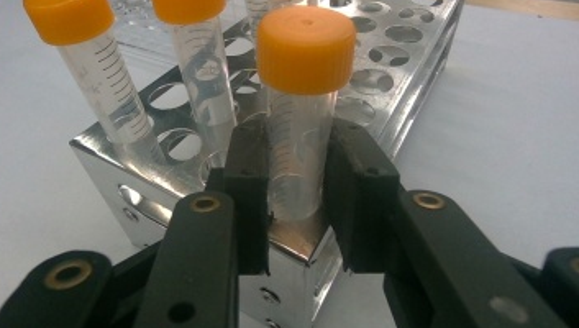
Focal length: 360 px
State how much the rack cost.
The photo can't show its price.
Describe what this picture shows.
A black gripper has its fingers on either side of a clear tube with an orange cap, at a shiny metal rack holding other similar tubes.
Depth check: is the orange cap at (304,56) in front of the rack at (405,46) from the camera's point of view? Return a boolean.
true
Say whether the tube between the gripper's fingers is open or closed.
The tube is closed with a cap.
